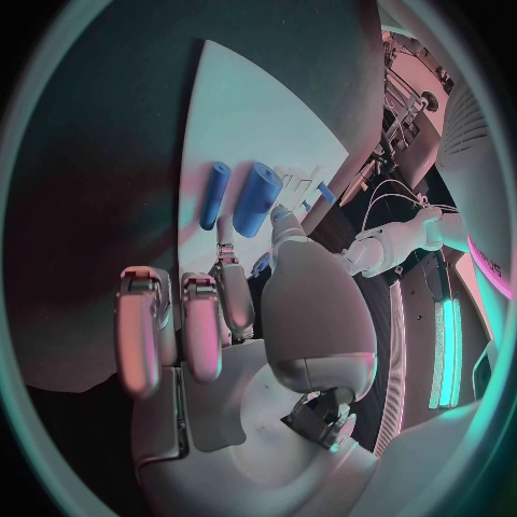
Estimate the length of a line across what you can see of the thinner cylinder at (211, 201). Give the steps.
Real span ≈ 4.6 cm
Opposite edges: (204, 228), (223, 164)
Apparent span = √((223 - 204)² + (228 - 164)²) = 67 px
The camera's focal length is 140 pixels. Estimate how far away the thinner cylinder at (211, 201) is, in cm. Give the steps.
Depth = focal length × real span / apparent span = 140 × 4.6 / 67 = 9.6 cm
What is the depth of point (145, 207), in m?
0.084
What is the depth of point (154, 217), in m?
0.095
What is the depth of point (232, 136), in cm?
9.1
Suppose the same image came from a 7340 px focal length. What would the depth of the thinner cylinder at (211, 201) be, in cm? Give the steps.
Depth = focal length × real span / apparent span = 7340 × 4.6 / 67 = 503.9 cm
